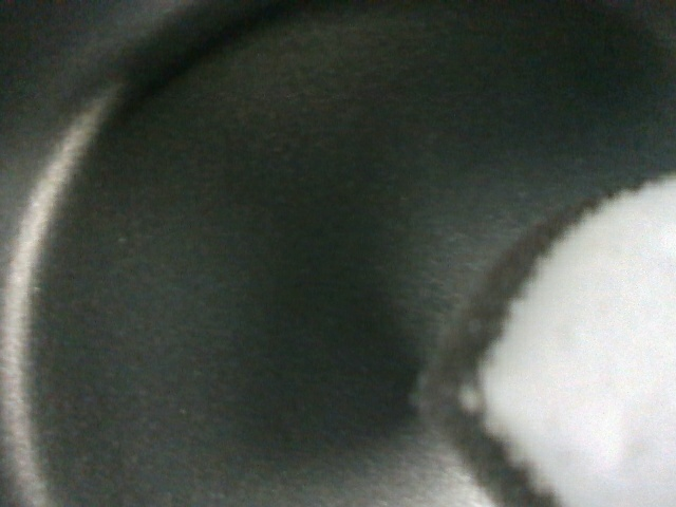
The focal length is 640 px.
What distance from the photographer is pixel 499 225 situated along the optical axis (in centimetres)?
14.1

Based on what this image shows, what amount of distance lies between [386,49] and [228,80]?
3.5cm

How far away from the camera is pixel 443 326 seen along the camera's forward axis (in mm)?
141

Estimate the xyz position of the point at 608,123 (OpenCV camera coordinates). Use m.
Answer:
(0.058, -0.029, 0.141)

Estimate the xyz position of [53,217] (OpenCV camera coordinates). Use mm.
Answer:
(-63, -8, 144)

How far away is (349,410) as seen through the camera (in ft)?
0.462

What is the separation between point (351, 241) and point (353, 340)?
2.2cm

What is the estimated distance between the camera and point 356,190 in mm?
142

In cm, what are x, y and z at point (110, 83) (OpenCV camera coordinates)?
(-5.0, -3.7, 14.2)

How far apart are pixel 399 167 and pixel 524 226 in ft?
0.099

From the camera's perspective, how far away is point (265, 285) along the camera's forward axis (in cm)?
14.2

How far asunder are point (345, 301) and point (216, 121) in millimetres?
49

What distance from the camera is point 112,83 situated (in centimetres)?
14.2

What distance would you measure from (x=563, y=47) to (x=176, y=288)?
10.0cm

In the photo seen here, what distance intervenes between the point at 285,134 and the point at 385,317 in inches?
1.81

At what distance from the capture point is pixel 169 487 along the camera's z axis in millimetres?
141

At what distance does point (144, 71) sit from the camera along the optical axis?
0.142 m

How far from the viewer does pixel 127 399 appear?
0.142m
